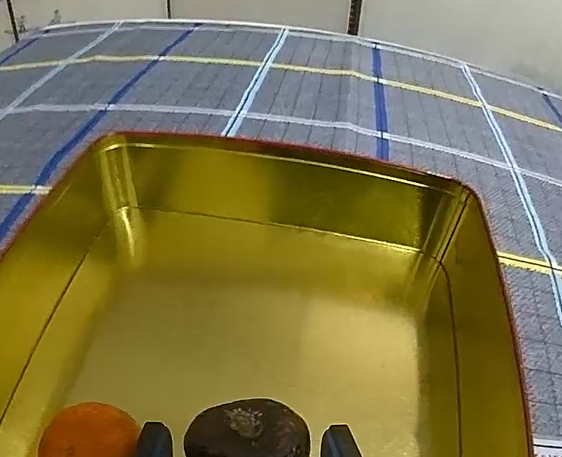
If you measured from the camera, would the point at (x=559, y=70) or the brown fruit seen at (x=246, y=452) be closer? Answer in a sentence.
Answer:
The brown fruit seen at (x=246, y=452) is nearer the lens.
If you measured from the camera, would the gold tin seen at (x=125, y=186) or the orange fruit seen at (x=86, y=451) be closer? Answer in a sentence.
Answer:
The orange fruit is nearer the lens.
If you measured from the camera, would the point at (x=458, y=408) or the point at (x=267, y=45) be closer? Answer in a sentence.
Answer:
The point at (x=458, y=408) is nearer the lens.
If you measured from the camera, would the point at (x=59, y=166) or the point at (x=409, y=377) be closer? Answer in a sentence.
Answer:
The point at (x=409, y=377) is nearer the lens.
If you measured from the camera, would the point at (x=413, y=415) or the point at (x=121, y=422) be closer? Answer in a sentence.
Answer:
The point at (x=121, y=422) is nearer the lens.
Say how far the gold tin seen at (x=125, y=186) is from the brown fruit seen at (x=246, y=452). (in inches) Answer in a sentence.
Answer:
It comes to 6 inches.
